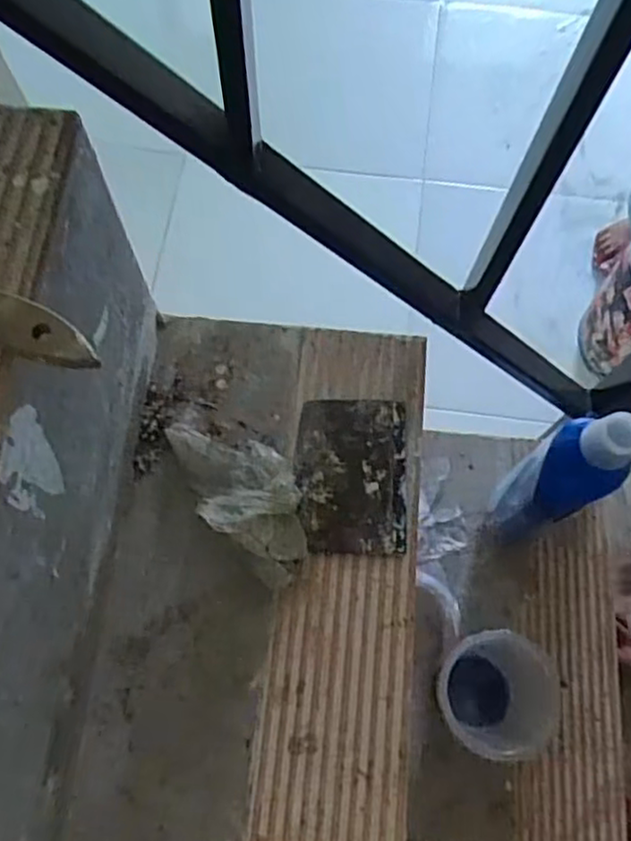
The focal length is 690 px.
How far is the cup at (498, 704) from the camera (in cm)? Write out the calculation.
Opposite edges: (500, 629), (500, 762)
Physical span ~ 11.5 cm
Span in pixels = 762 - 629 = 133 px
Depth = focal length * physical span / span in pixels = 690 * 11.5 / 133 = 59.7 cm
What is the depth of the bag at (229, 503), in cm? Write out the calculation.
Opposite edges: (174, 423), (305, 557)
Physical span ~ 13.6 cm
Span in pixels = sqrt((305 - 174)**2 + (557 - 423)**2) = 187 px
Depth = focal length * physical span / span in pixels = 690 * 13.6 / 187 = 50.2 cm
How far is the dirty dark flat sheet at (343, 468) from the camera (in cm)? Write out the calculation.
Opposite edges: (350, 400), (350, 554)
Physical span ~ 11.6 cm
Span in pixels = 554 - 400 = 154 px
Depth = focal length * physical span / span in pixels = 690 * 11.6 / 154 = 52.0 cm
